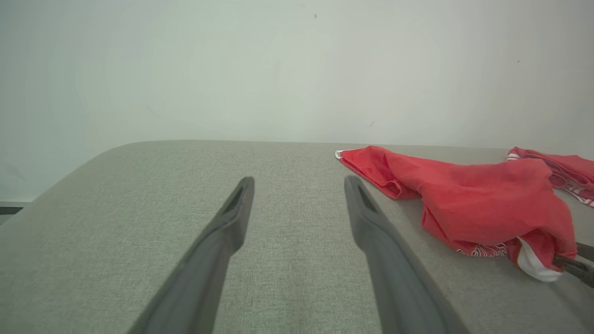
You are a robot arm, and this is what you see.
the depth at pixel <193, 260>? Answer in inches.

2.7

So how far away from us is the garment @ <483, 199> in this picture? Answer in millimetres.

206

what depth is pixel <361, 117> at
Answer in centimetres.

62.2

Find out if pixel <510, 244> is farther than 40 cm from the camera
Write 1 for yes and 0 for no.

0

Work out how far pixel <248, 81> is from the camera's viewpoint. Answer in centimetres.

55.2

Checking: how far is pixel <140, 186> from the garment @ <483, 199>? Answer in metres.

0.403

